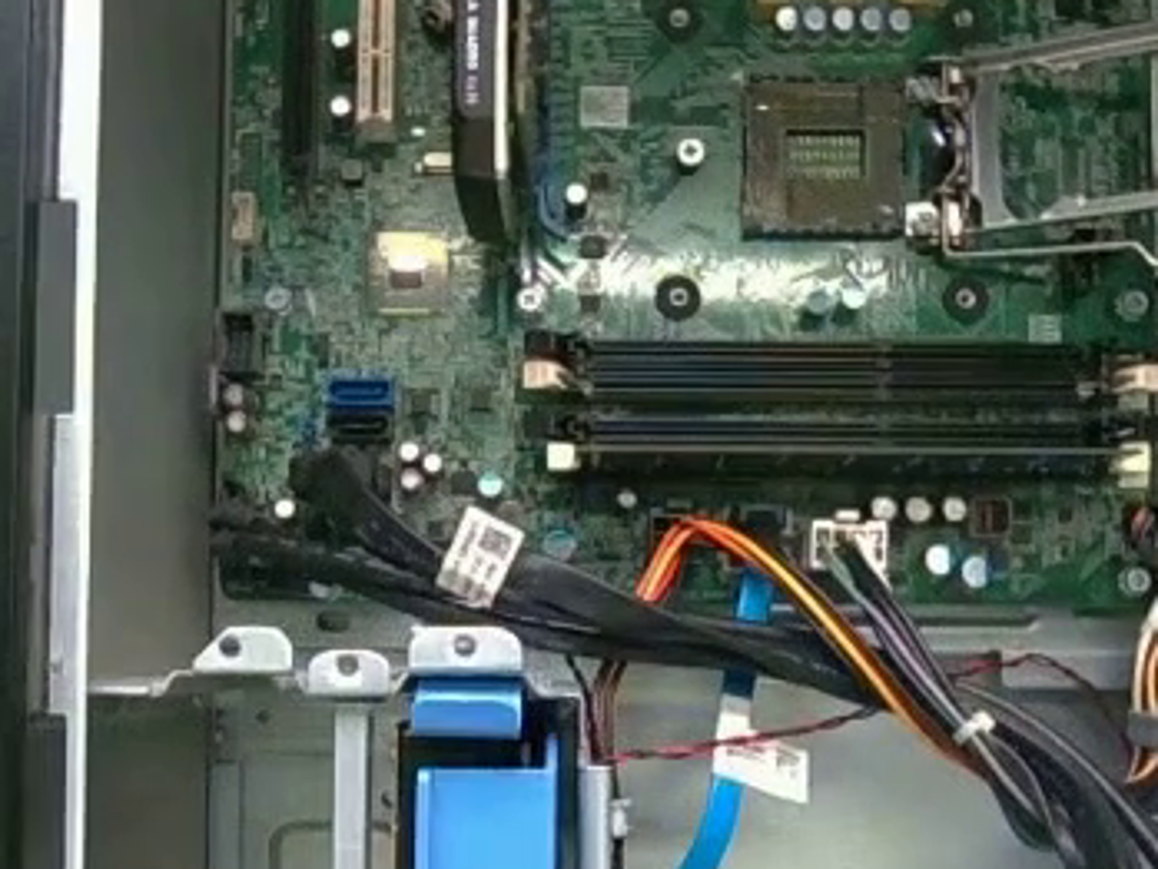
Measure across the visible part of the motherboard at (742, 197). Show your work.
True size ≈ 22.7 cm
Edges: (229, 180), (1121, 211)
Apparent size = √((1121 - 229)² + (211 - 180)²) = 893 px
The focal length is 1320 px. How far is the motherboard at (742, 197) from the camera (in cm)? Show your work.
Distance from the camera = focal length × true size / apparent size = 1320 × 22.7 / 893 = 33.6 cm
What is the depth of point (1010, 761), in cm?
28.3
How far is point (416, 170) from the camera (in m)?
0.346
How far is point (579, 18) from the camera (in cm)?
34.9
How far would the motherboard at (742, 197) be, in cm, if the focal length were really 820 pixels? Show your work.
Distance from the camera = focal length × true size / apparent size = 820 × 22.7 / 893 = 20.8 cm
